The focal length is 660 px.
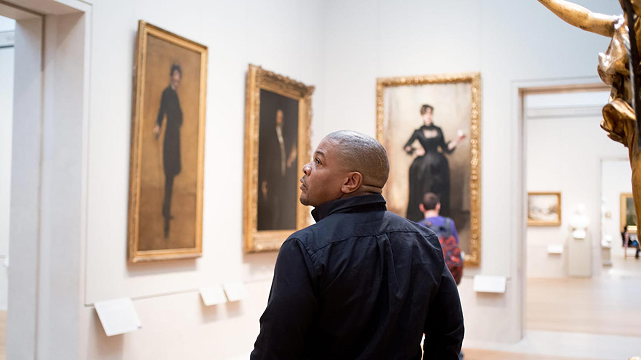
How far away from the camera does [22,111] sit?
23.9 ft

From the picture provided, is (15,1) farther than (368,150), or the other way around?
(15,1)

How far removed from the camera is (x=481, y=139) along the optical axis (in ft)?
38.6

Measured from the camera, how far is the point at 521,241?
465 inches

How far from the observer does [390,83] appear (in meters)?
12.4

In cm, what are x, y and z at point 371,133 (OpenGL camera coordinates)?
(96, 89, -1256)

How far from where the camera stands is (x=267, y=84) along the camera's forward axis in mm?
10562

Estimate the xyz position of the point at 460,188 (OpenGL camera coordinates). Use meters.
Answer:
(2.51, -0.16, -11.84)

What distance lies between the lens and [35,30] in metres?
7.34

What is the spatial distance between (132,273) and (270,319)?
5.33m

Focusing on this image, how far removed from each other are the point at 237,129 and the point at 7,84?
11.4 feet

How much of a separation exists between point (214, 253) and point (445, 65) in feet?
18.4

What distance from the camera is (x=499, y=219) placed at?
38.0ft

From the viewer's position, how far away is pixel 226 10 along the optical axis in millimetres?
9812

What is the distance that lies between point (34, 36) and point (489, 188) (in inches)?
305

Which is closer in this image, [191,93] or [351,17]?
[191,93]

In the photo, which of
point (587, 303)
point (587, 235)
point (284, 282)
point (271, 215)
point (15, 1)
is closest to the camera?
point (284, 282)

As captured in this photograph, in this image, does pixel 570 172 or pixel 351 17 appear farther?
pixel 570 172

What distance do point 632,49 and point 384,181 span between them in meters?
1.29

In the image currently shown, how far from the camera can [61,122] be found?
23.7ft

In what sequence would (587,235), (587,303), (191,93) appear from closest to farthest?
(191,93), (587,303), (587,235)

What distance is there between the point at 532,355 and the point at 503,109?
4.20m

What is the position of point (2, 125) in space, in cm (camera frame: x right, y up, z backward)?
(-344, 59, -715)
